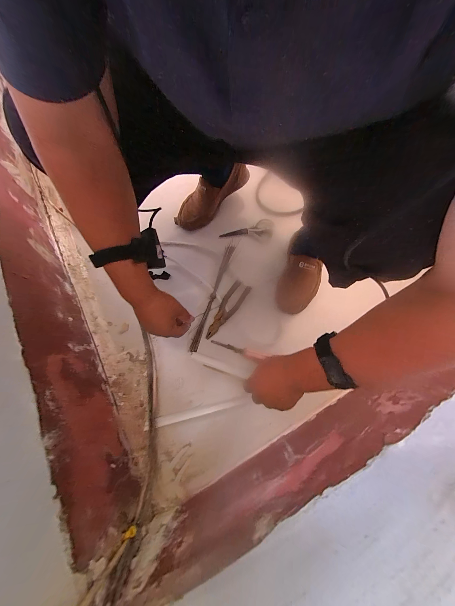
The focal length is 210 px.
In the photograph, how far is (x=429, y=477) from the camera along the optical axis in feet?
0.62

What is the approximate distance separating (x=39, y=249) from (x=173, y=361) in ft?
1.31

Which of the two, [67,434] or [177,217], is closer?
[67,434]

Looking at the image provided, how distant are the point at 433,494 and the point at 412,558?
5.8 cm

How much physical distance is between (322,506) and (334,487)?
0.087 feet

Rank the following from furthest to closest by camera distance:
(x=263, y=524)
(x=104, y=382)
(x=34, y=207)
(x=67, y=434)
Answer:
1. (x=34, y=207)
2. (x=104, y=382)
3. (x=67, y=434)
4. (x=263, y=524)

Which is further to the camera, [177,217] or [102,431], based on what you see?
[177,217]

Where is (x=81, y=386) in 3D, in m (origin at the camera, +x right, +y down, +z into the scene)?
(-0.266, 0.152, 0.378)

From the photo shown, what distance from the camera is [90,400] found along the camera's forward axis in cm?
38.4

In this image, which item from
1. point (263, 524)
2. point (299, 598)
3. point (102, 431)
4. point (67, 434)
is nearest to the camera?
point (299, 598)

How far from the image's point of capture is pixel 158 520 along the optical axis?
1.217 ft

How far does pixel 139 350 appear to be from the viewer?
0.49 metres

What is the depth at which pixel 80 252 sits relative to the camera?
0.57m

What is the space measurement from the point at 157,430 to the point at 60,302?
34.4cm

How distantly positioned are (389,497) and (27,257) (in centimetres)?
65.6

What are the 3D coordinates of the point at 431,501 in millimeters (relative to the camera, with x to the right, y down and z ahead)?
(166, 162, 170)

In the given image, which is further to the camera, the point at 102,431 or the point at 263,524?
the point at 102,431

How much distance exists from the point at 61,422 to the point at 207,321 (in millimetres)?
317

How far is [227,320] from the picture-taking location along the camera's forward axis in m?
0.52

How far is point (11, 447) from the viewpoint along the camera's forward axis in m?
0.40

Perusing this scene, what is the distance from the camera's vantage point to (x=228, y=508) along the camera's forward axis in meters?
0.31

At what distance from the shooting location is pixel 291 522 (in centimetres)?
22.8

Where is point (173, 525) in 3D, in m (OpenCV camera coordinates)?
(-0.089, 0.369, 0.344)
